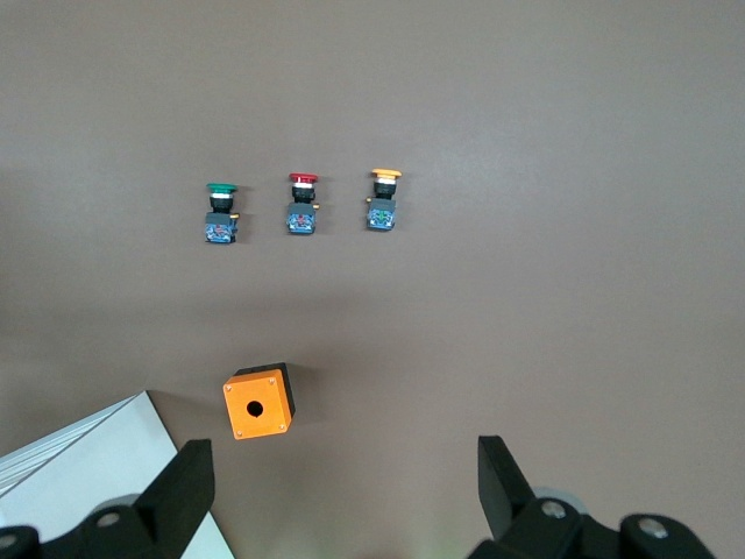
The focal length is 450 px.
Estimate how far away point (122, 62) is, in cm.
59.3
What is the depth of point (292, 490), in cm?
67.7
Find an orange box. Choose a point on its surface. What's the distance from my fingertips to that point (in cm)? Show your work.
Where the fingertips would meet: pixel (345, 445), depth ≈ 16.4 cm
Orange box: pixel (257, 393), depth ≈ 58.8 cm
Forward = object depth - fingertip depth = 58.8 - 16.4 = 42.4 cm
Right of the fingertips ≈ -14.3 cm
Down from the fingertips ≈ 8.6 cm
Distance = √(forward² + right² + down²) = √(42.4² + (-14.3)² + 8.6²) = 45.6 cm
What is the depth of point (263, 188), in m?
0.614
